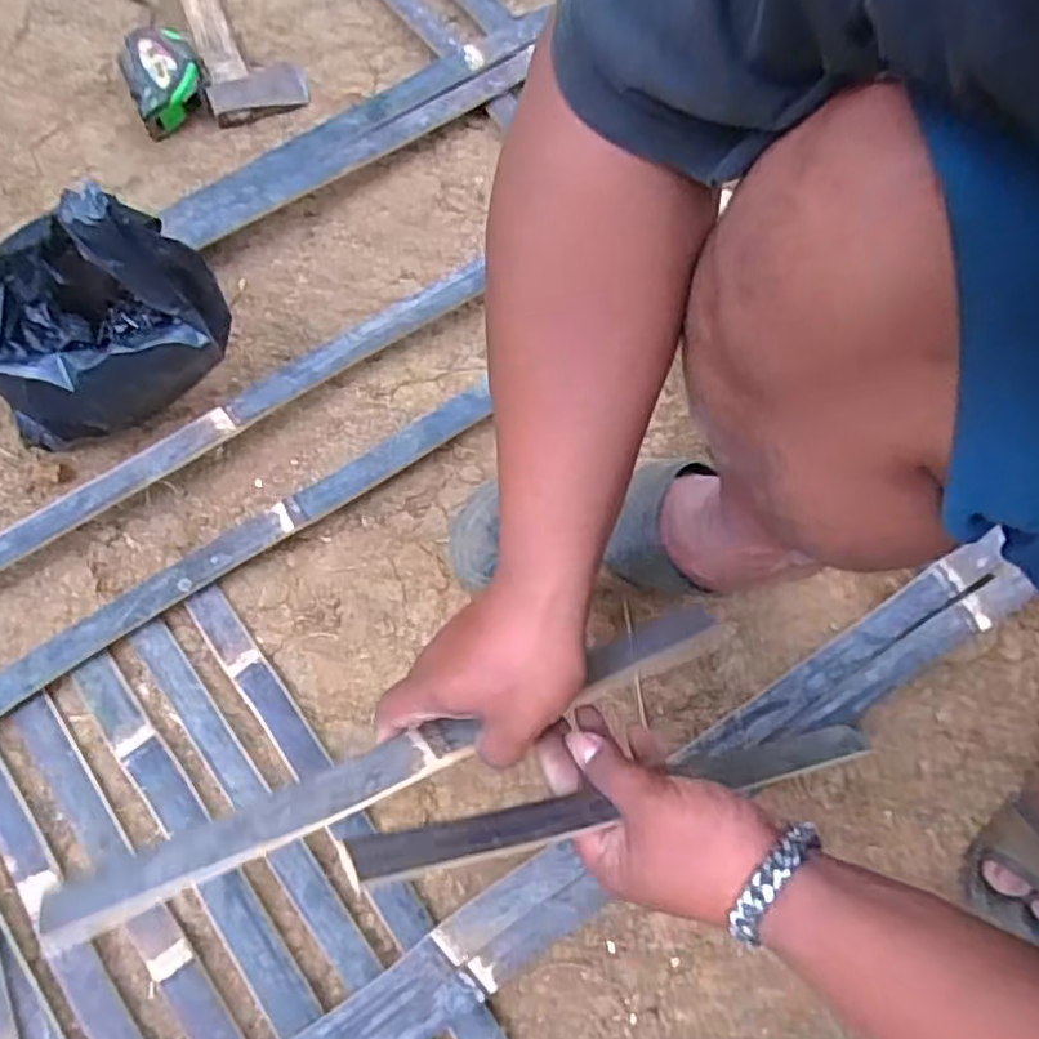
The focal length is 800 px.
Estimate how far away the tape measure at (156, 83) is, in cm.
72.3
